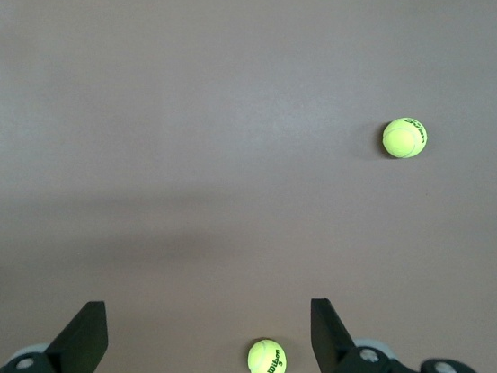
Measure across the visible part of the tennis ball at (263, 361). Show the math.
True size ≈ 6.6 cm
Edge pixels: (248, 361), (286, 361)
Size in the image = 286 - 248 = 38 px
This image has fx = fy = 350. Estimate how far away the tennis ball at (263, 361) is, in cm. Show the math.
Distance = focal length * true size / size in the image = 350 * 6.6 / 38 = 60.8 cm
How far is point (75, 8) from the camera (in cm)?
58.8
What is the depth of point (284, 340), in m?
0.64
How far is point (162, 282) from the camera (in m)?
0.63
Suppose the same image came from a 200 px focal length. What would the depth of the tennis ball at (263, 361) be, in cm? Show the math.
Distance = focal length * true size / size in the image = 200 * 6.6 / 38 = 34.7 cm
